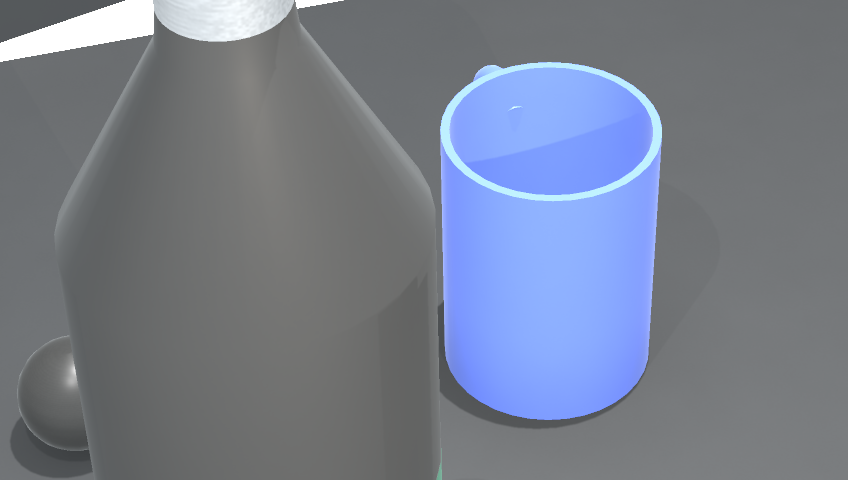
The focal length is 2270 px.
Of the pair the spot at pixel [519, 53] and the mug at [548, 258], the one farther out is the spot at pixel [519, 53].
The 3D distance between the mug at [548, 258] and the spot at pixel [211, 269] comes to 27.3 centimeters.
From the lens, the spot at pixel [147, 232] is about 49.0 centimeters away.
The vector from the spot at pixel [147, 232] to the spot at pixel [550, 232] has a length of 26.8 centimeters.
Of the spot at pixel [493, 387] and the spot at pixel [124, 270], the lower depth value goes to the spot at pixel [124, 270].
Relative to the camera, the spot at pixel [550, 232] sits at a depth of 73.9 centimeters.
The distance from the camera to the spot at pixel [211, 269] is 48.7 centimeters.
